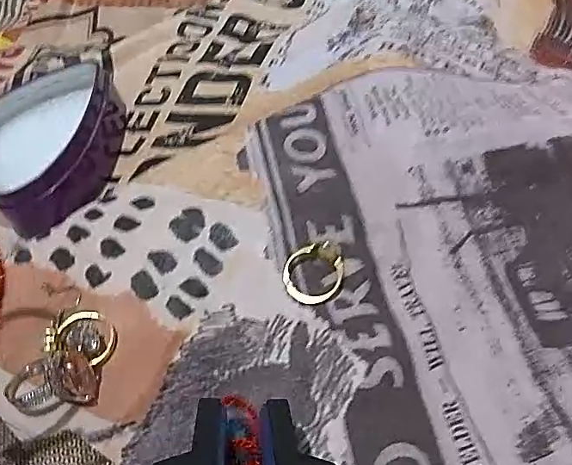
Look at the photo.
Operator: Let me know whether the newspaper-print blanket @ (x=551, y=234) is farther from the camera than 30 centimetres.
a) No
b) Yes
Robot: a)
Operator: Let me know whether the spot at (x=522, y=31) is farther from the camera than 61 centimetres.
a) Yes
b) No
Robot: b)
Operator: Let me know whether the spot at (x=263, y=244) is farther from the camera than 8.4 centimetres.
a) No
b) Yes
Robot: b)
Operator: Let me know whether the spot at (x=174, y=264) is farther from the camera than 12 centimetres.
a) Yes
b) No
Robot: a)
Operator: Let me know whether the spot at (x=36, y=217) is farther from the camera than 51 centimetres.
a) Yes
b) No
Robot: b)
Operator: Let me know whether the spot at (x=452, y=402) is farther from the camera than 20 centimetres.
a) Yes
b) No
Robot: b)
